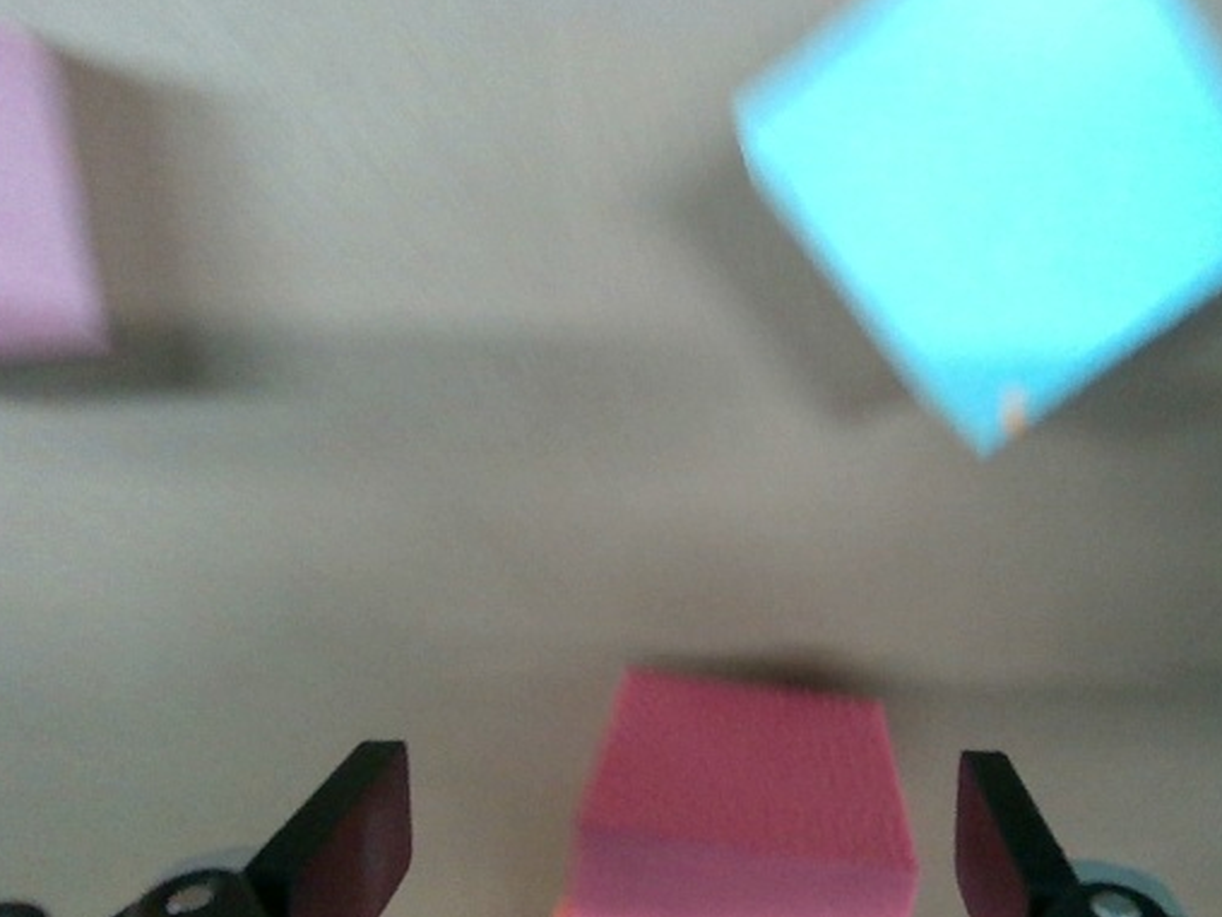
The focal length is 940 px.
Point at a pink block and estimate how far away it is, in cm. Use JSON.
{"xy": [32, 287], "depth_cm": 18.0}
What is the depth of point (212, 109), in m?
0.191
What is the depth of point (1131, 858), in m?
0.218
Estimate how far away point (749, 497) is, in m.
0.205
